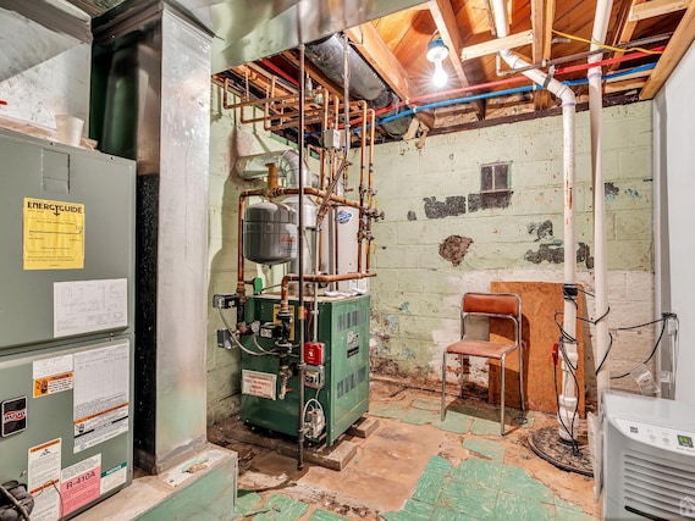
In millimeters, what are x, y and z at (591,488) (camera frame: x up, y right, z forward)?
(-1218, 1304, 1840)

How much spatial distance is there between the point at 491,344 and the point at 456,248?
92cm

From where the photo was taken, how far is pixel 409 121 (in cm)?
330

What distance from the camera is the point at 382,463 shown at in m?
2.13

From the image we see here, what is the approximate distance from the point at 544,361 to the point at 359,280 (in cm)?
160

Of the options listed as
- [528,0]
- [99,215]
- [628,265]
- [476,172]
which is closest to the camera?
[99,215]

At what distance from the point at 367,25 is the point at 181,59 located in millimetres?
1432

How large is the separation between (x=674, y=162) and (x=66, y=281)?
9.73 ft

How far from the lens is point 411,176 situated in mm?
3422

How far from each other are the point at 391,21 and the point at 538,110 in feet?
4.81

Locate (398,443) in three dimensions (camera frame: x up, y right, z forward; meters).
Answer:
(-1.22, 0.35, 2.34)

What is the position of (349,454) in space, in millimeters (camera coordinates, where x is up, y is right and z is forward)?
(-1187, 18, 2160)

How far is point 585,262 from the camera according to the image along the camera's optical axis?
2.73 meters

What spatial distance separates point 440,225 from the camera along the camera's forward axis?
329cm

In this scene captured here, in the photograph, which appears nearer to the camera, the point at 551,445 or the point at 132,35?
the point at 132,35

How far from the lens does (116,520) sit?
1.05 meters

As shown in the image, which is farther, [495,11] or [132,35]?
[495,11]

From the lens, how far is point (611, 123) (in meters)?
2.65

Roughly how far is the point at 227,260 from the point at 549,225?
2573 millimetres

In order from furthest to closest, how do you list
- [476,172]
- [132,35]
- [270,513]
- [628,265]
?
[476,172], [628,265], [270,513], [132,35]

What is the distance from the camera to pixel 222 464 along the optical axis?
4.44 ft

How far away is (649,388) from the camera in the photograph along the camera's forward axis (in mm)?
2466

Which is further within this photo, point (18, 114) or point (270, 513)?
point (270, 513)
